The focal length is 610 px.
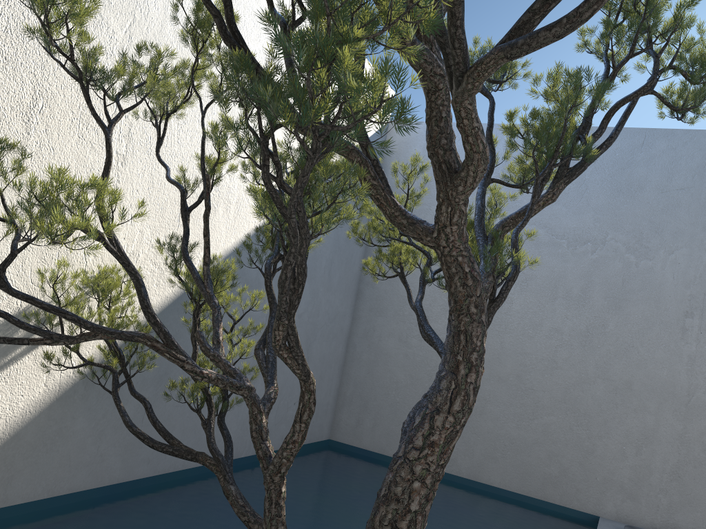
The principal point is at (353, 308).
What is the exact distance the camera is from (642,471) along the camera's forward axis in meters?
4.14

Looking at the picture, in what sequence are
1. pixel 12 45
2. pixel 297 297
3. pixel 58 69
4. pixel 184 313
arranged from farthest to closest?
pixel 184 313 > pixel 58 69 > pixel 12 45 > pixel 297 297

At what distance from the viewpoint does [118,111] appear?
8.79 ft

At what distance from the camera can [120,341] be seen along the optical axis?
290cm

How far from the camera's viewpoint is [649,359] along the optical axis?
13.7 ft

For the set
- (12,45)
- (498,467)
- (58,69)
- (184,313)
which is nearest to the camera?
(12,45)

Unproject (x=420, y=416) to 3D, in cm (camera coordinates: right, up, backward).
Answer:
(19, -31, -176)

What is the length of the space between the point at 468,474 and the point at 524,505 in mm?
475

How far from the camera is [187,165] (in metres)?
3.12

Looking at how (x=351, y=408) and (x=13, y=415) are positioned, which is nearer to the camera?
(x=13, y=415)

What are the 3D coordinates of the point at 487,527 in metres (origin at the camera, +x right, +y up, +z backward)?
(0.80, -1.31, -3.63)

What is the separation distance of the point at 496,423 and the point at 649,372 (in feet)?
3.67

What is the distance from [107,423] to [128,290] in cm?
71

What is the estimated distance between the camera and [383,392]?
16.3 ft

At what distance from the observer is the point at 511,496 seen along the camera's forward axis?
4.48 meters

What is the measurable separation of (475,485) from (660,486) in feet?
4.11

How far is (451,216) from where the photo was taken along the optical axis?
1.79 metres

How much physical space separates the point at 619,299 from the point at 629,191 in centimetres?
78

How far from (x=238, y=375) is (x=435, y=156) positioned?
94cm

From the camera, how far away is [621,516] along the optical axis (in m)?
4.16

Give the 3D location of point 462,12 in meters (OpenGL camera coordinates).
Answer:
(0.20, 0.55, -1.14)

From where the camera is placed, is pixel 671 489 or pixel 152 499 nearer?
pixel 152 499

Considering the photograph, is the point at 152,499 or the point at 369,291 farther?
the point at 369,291
